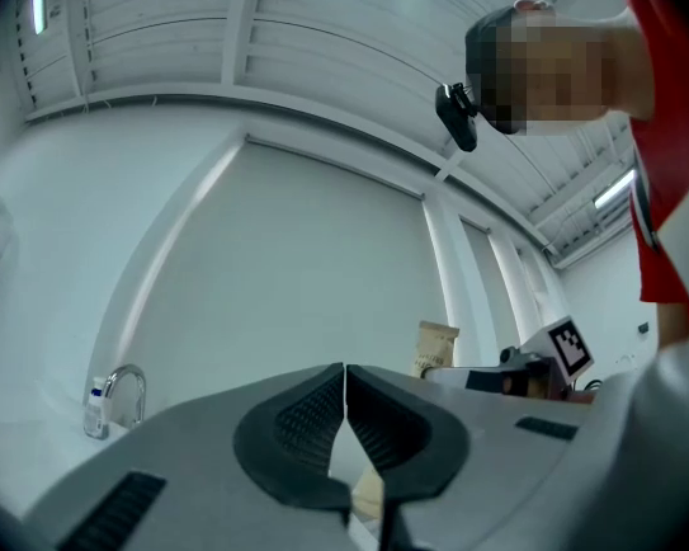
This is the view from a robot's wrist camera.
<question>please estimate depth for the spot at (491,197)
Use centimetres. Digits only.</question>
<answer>158.3</answer>
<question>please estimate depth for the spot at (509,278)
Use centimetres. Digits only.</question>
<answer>154.0</answer>
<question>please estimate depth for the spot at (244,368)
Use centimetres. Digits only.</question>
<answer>60.7</answer>
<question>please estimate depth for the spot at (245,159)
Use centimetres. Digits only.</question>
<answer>105.2</answer>
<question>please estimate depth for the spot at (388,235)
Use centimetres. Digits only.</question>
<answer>118.8</answer>
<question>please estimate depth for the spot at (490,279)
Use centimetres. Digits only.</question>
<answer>147.4</answer>
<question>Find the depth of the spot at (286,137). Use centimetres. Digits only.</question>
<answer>115.2</answer>
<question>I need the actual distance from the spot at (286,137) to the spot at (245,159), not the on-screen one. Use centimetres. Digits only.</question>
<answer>33.7</answer>
